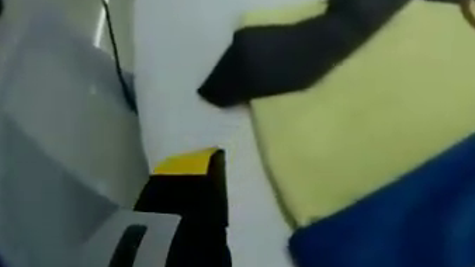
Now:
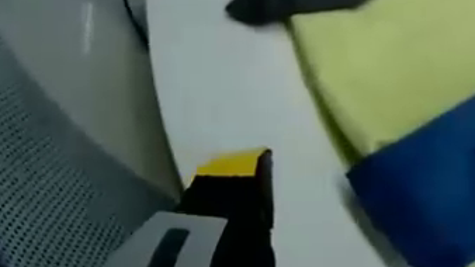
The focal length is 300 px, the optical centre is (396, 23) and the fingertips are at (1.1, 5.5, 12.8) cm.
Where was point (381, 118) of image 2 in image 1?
[321, 194]
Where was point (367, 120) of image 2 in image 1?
[307, 196]
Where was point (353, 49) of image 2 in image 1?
[304, 128]
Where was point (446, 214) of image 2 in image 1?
out of view
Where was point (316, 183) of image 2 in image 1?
[267, 246]
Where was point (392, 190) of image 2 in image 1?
[321, 257]
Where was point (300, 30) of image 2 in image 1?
[257, 113]
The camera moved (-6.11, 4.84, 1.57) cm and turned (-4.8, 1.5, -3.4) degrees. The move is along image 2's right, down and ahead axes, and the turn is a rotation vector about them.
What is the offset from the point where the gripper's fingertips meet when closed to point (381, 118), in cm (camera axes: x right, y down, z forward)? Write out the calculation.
Match in image 1: (321, 194)
Lens distortion: too large to triangulate
Depth ≈ 19.0 cm
Right of the camera ≈ -1.0 cm
Down from the camera ≈ 6.3 cm
Offset = (right, down, depth) − fingertips = (-1.0, 6.3, 19.0) − (1.1, 5.5, 12.8) = (-2.1, 0.8, 6.2) cm
Between the fingers? no
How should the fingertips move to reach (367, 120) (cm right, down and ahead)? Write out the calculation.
Match in image 1: (307, 196)
Lens distortion: too large to triangulate
Depth ≈ 18.5 cm
Right of the camera ≈ -1.8 cm
Down from the camera ≈ 6.2 cm
Offset = (right, down, depth) − fingertips = (-1.8, 6.2, 18.5) − (1.1, 5.5, 12.8) = (-2.9, 0.7, 5.7) cm
Between the fingers? no
